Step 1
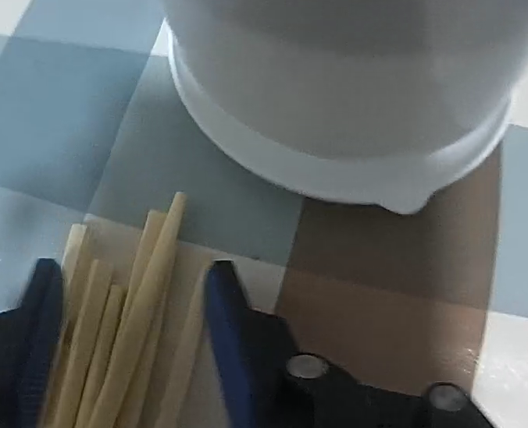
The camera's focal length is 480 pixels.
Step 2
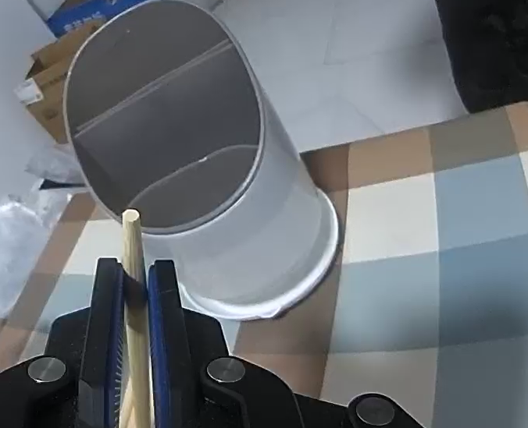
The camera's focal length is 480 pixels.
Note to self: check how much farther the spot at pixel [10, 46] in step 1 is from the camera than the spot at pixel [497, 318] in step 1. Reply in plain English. Depth-wise, the spot at pixel [10, 46] in step 1 exceeds the spot at pixel [497, 318] in step 1 by 3.0cm.
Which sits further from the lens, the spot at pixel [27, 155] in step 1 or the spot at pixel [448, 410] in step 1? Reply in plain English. Given the spot at pixel [448, 410] in step 1 and the spot at pixel [27, 155] in step 1, the farther one from the lens is the spot at pixel [27, 155] in step 1.
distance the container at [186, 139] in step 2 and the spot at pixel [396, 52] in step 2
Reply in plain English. Between the container at [186, 139] in step 2 and the spot at pixel [396, 52] in step 2, the distance is 97.9cm.
